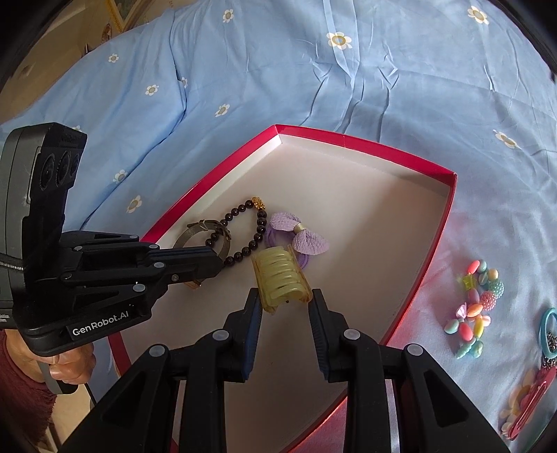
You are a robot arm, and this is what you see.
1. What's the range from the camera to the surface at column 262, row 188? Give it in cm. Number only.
21.1
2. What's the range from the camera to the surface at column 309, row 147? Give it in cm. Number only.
22.3
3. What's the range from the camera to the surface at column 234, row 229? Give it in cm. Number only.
18.9
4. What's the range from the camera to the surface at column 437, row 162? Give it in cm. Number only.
16.6
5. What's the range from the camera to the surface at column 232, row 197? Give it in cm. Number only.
21.8
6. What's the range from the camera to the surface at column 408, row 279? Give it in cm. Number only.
11.9
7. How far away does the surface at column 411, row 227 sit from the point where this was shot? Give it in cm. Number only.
14.0
